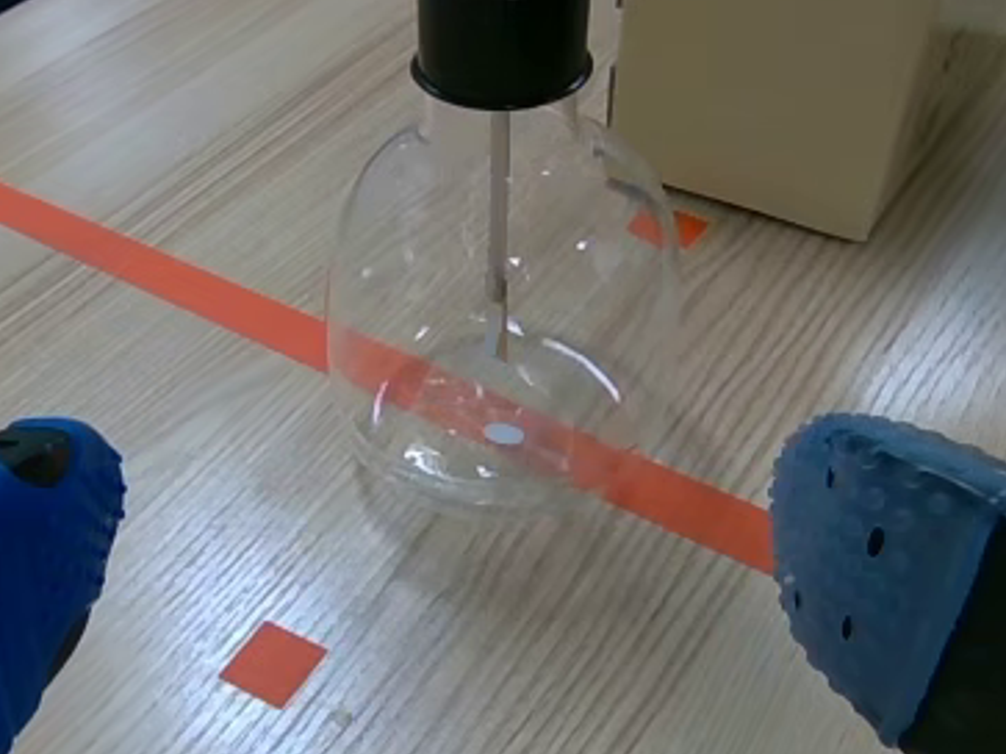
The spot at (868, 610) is 0.144 meters above the table.
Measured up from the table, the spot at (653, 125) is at 0.026 meters.
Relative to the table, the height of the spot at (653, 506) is 0.000 meters.
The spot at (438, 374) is 0.055 meters above the table.
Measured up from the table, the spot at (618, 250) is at 0.074 meters.
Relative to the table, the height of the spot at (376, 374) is 0.050 meters.
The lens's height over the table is 0.236 meters.
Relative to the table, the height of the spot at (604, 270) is 0.072 meters.
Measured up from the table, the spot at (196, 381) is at 0.000 meters.
